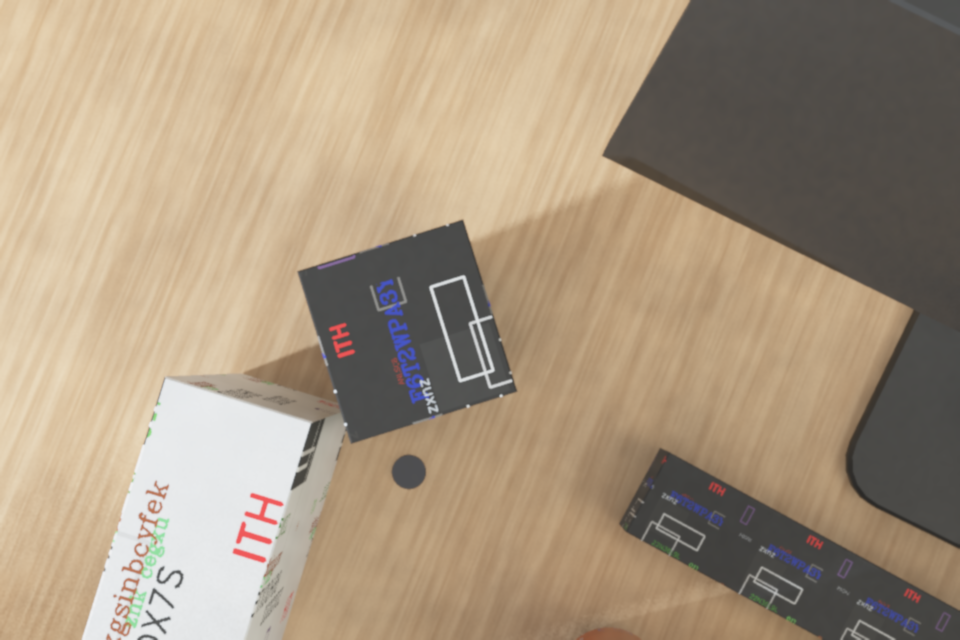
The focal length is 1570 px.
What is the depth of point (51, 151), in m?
0.83
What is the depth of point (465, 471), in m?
0.82
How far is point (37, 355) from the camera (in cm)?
82.5
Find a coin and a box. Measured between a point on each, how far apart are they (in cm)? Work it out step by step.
Coin: at (408, 471), depth ≈ 82.1 cm
Box: at (407, 331), depth ≈ 62.5 cm
Difference in the image plane ≈ 7.5 cm
Depth difference = 82.1 - 62.5 = 19.6 cm
Total distance = √(difference in the image plane² + depth difference²) = √(7.5² + 19.6²) = 21.0 cm
